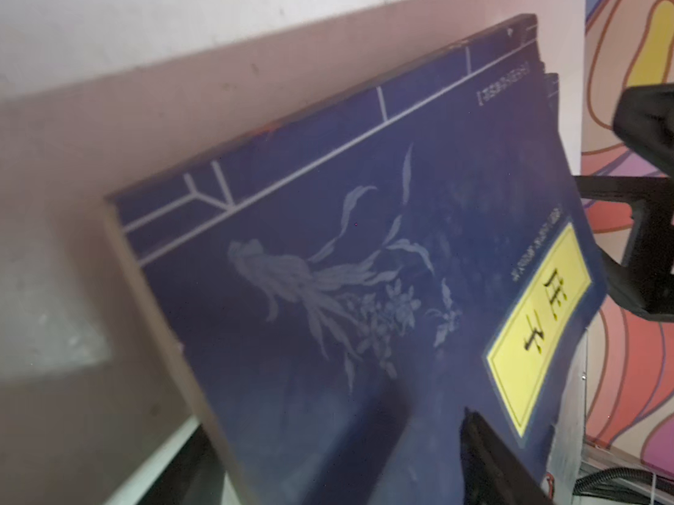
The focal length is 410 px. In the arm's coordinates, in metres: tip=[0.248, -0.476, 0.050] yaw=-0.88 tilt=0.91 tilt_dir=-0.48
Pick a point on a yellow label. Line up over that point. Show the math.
Yellow label: pixel (522, 349)
Spot straight below the gripper: (340, 439)
Offset right in the image ≈ 0.090 m
Offset up in the image ≈ -0.009 m (as if seen from straight overhead; perspective puts the point's pixel above the landing spot)
Image right, in the arm's axes = (cos(yaw), sin(yaw)) = (cos(-0.88), sin(-0.88)) = (0.637, -0.771)
Image up, in the arm's axes = (-sin(yaw), cos(yaw)) = (0.771, 0.637)
Move = offset right · image right + offset up · image up = 0.090 · (0.637, -0.771) + (-0.009) · (0.771, 0.637) = (0.050, -0.075) m
Goal = tip + move = (0.248, -0.476) + (0.050, -0.075) = (0.298, -0.551) m
Length of the move = √(0.050² + (-0.075)²) = 0.090 m
Lined up to begin with (within 0.02 m)? 0.090 ≥ 0.02, so no
